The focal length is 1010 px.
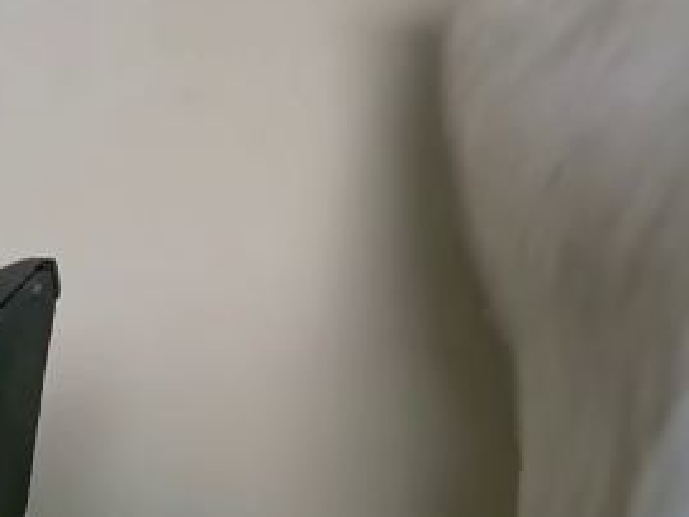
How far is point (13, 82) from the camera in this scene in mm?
245

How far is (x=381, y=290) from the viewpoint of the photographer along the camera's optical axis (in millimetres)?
225

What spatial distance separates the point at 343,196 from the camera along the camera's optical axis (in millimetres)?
241

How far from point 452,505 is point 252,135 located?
102mm

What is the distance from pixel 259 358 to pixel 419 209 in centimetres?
5.8

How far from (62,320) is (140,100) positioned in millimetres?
68

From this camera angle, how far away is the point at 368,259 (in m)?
0.230

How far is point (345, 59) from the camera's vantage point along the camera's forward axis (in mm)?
271

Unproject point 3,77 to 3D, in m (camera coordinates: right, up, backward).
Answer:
(-0.087, 0.046, -0.245)

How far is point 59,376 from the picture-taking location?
0.651 feet

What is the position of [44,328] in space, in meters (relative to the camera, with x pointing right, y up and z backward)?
(-0.035, -0.008, -0.116)

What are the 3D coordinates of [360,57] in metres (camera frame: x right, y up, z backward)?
(0.004, 0.055, -0.273)

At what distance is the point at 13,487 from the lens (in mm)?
104

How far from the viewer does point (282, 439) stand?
199mm

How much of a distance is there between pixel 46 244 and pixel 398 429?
8.6 centimetres

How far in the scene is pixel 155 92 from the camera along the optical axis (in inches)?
9.87
